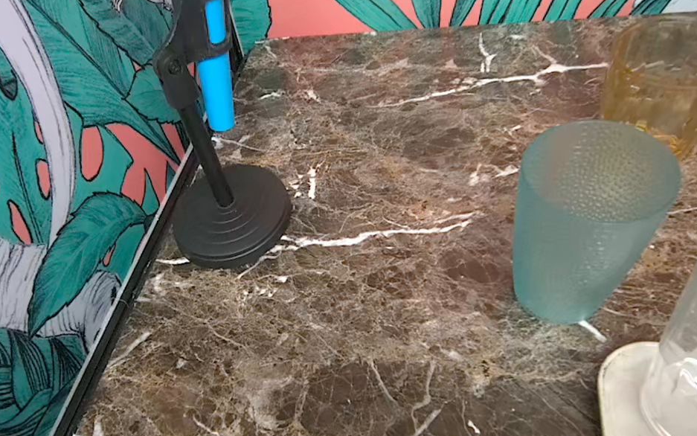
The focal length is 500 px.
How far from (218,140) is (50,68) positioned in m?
0.188

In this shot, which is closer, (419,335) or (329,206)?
(419,335)

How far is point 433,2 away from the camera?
0.631 m

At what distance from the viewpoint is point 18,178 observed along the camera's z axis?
367 mm

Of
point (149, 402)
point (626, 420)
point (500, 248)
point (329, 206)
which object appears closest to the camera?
point (626, 420)

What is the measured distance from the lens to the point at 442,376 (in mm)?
354

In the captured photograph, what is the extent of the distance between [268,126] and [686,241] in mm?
392

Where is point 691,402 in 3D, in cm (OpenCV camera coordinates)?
(17.2, 8.9, 26.9)

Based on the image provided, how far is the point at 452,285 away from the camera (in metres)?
0.402

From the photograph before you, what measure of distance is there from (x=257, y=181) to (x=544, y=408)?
0.986ft

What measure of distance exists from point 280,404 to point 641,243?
0.243 meters

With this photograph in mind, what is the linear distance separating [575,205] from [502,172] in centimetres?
18.8

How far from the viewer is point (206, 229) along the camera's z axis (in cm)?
44.5

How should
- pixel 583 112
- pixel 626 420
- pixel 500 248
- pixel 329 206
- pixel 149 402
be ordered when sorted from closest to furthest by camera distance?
pixel 626 420 → pixel 149 402 → pixel 500 248 → pixel 329 206 → pixel 583 112

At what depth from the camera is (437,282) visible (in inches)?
15.96

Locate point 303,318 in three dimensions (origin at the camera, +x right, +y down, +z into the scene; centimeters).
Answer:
(-3.9, 7.6, 39.6)

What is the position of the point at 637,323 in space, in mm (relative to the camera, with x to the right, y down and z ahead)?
(197, 70, 367)

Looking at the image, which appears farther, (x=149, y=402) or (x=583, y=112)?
(x=583, y=112)

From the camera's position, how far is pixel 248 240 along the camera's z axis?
435mm

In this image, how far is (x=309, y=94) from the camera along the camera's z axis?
0.589 meters

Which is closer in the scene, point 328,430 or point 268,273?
point 328,430

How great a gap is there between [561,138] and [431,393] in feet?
0.568

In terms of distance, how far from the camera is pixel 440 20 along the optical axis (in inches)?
25.39
